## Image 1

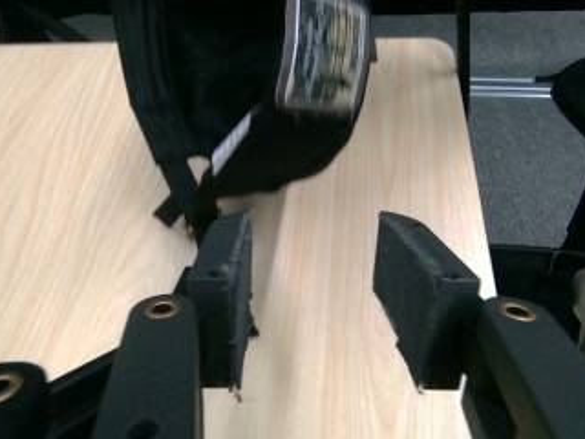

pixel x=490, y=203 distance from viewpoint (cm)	110.3
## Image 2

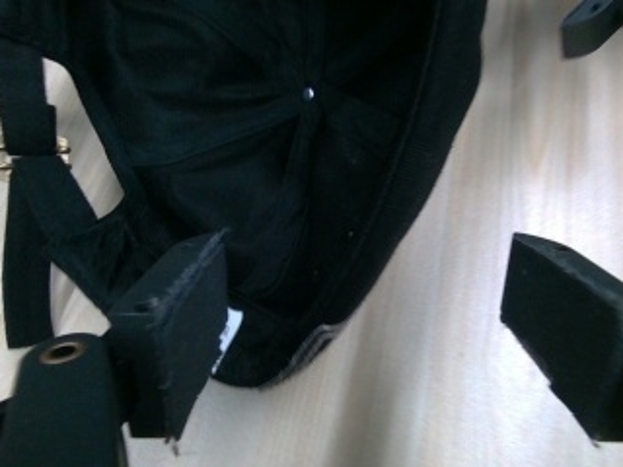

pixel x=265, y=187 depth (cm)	20.3
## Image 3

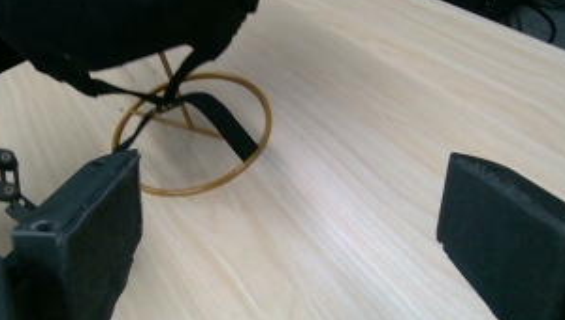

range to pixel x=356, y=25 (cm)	47.2
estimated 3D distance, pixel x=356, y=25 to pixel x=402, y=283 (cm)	30.2
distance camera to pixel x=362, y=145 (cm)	36.1
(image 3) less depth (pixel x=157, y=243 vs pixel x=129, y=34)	pixel x=129, y=34
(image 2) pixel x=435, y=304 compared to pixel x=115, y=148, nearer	pixel x=435, y=304
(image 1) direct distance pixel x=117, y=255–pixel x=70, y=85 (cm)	23.0
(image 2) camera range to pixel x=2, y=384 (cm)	17.6
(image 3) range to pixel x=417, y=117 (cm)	37.3
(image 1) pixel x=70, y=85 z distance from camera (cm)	40.8
